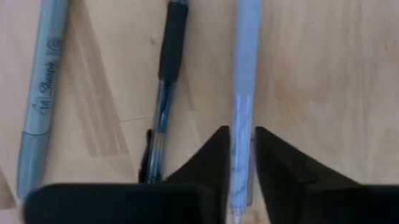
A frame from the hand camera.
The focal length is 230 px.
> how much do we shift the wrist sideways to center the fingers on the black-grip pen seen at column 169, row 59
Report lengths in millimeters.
Left: 36 mm.
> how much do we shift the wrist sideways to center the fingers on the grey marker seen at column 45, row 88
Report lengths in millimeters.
Left: 108 mm.
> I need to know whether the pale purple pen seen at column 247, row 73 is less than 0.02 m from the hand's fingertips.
No.
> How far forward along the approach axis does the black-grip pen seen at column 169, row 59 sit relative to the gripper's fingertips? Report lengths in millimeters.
24 mm.
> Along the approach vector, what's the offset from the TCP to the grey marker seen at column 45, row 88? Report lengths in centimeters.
2.7 cm.
